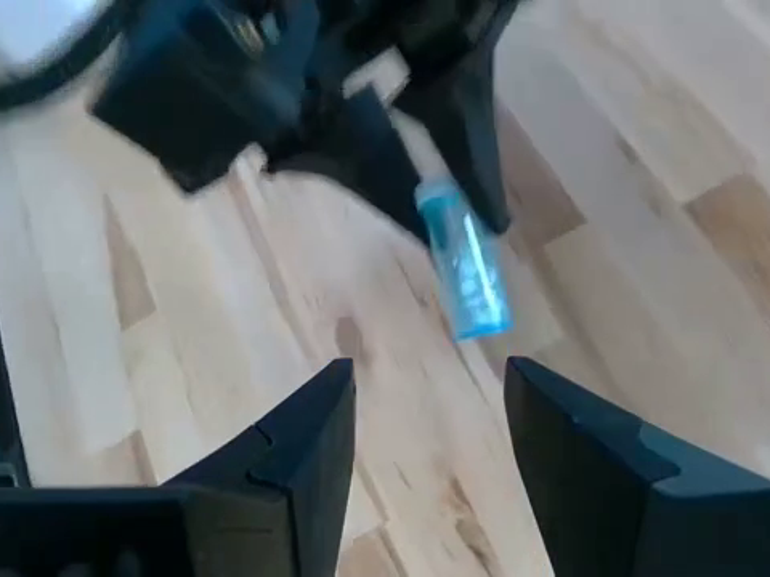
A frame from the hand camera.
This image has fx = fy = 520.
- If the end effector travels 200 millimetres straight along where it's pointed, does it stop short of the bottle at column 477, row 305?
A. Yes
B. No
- B
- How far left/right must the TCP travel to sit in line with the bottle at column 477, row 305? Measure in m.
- right 0.020 metres
